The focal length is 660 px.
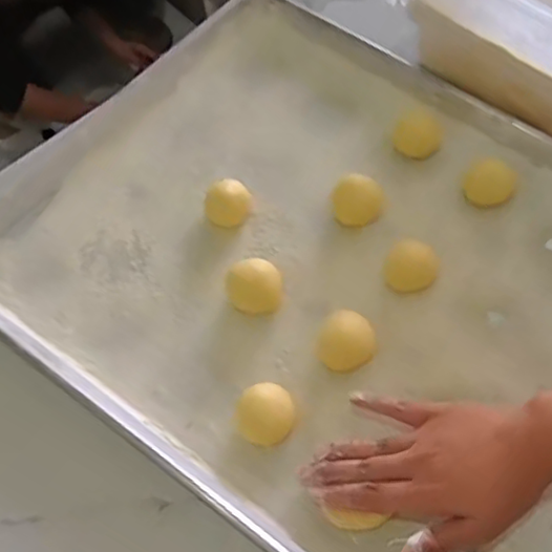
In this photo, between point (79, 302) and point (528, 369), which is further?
point (79, 302)

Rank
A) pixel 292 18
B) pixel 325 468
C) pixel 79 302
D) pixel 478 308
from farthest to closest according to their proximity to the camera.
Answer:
pixel 292 18 > pixel 79 302 > pixel 478 308 > pixel 325 468

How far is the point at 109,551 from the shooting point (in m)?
0.469

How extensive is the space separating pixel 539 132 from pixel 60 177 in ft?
1.359

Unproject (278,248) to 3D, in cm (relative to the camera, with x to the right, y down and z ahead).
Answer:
(0.5, -2.2, 56.0)

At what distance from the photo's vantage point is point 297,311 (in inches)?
20.82

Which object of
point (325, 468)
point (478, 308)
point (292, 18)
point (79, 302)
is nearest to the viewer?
point (325, 468)

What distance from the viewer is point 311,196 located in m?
0.571

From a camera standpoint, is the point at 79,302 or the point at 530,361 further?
the point at 79,302

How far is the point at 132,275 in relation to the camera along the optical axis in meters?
0.570

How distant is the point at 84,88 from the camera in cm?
162.7

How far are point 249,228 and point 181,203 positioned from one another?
67mm

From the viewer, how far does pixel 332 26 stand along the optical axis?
653 mm

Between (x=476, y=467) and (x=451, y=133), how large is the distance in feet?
1.072

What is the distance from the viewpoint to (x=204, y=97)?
2.149 feet

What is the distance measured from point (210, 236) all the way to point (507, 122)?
0.899 feet

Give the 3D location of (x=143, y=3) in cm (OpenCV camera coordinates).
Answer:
(-31.3, -67.8, 181.5)

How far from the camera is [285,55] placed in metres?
0.669

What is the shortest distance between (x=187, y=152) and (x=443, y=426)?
349mm

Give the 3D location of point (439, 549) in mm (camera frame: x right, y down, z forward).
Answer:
(101, 170, 390)

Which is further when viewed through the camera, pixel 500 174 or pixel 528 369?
pixel 500 174

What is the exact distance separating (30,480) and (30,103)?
1.228 metres

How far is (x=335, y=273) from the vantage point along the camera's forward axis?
1.782 ft
